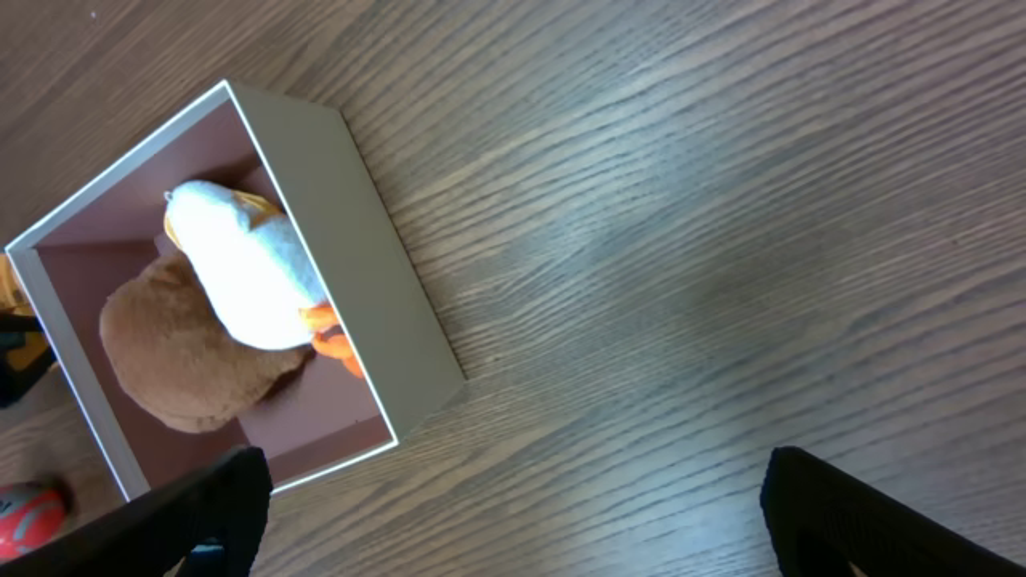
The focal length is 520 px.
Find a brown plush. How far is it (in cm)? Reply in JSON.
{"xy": [194, 375], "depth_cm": 29.8}
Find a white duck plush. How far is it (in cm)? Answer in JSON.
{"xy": [233, 233], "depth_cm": 28.4}
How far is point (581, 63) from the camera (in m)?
0.282
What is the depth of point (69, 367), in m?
0.304
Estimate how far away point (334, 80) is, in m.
0.327
